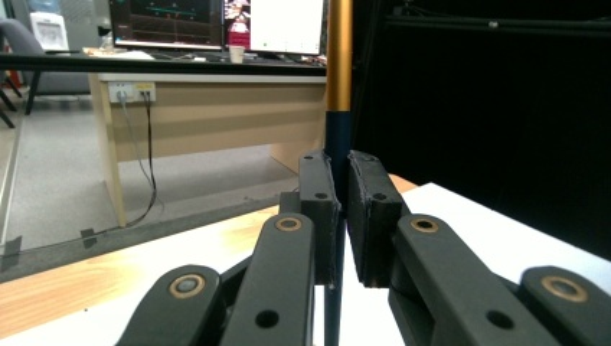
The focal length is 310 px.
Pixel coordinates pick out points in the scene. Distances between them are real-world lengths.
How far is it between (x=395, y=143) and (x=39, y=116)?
10.741ft

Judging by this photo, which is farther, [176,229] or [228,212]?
[228,212]

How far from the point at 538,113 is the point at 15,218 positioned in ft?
7.327

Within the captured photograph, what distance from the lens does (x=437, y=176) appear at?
127.8cm

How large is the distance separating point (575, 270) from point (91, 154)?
2.638m

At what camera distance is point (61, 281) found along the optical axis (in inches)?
13.09

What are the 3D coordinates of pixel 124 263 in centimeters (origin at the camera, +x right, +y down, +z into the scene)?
(-21.4, 10.7, 36.9)

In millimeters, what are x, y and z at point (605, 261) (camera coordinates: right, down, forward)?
(431, 127, 446)

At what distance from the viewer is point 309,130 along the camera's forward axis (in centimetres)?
197.4

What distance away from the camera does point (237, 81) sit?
1504 mm

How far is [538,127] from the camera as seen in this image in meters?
0.986

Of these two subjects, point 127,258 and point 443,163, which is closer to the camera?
point 127,258

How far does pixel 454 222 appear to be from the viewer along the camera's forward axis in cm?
50.7

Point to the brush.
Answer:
[336, 136]

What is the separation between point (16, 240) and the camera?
4.457ft

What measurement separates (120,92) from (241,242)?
1.145 metres

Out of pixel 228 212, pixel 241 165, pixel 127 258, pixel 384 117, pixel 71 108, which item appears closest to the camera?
pixel 127 258

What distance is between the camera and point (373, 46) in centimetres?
141.2
